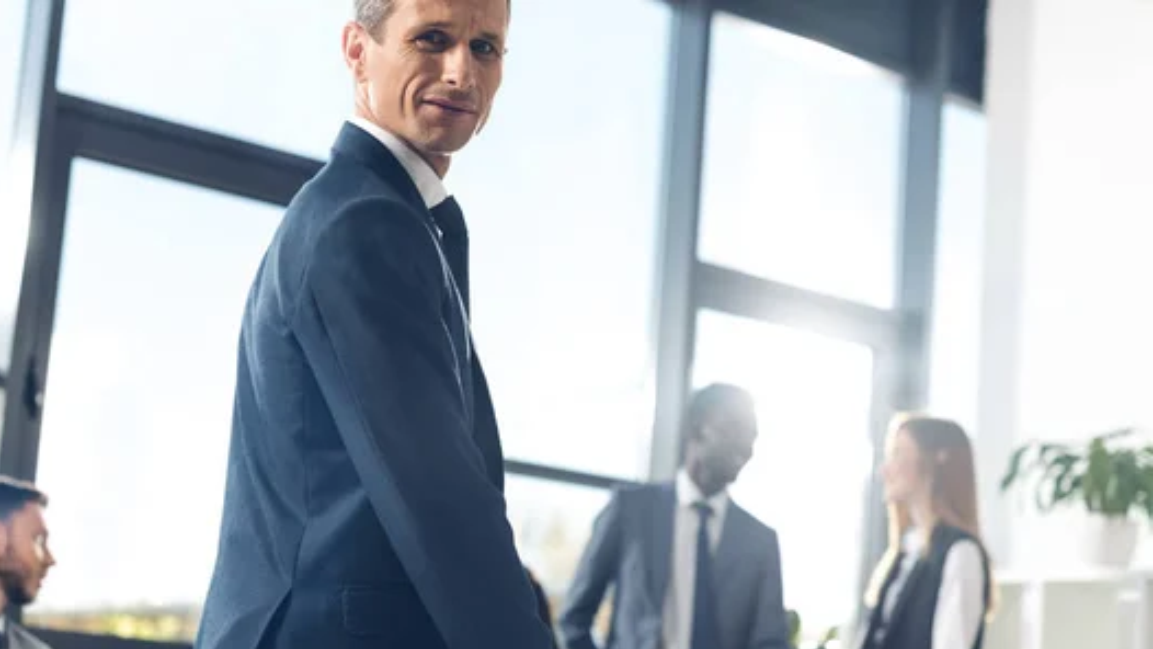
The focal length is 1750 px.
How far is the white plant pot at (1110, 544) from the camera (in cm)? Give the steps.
Edges: (1082, 536), (1137, 536)
True size: about 16.1 cm
Apparent size = 1137 - 1082 = 55 px
Distance from the camera = focal length * true size / apparent size = 1750 * 16.1 / 55 = 512.3 cm
